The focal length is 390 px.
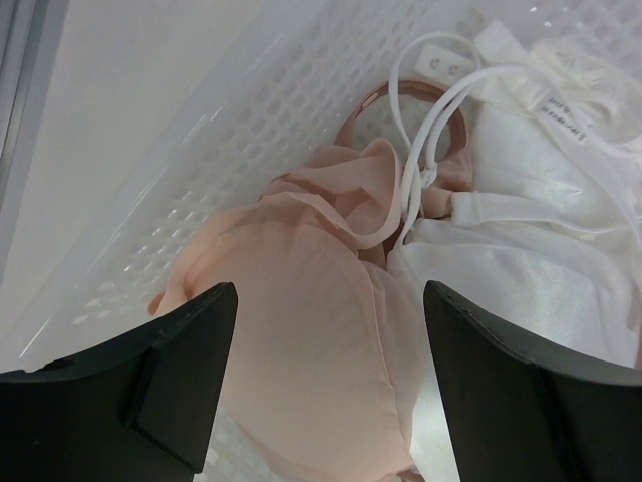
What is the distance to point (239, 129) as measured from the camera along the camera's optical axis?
158 millimetres

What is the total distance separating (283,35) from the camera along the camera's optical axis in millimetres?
136

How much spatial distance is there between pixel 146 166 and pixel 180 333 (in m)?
0.08

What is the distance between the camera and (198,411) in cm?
10.8

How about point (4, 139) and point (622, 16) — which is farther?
point (4, 139)

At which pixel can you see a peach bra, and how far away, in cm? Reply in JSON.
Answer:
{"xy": [311, 351], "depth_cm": 17.3}

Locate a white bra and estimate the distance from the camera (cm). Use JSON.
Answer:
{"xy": [522, 231], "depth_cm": 19.3}

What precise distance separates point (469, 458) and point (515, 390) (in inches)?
1.47

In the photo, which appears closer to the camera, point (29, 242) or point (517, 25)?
point (517, 25)

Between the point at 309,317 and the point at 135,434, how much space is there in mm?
102

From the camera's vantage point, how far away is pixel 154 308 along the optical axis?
0.21m

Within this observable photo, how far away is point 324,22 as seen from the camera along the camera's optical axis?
0.15 metres

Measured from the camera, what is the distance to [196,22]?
0.772ft

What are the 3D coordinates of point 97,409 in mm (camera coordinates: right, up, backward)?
(-37, -27, -63)

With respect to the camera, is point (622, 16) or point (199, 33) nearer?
point (622, 16)

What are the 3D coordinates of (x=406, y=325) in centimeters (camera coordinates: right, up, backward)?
(3.5, -3.6, -16.9)

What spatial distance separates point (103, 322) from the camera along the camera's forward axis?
7.36 inches

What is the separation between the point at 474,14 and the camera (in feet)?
0.70

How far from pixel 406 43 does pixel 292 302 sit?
0.15 m
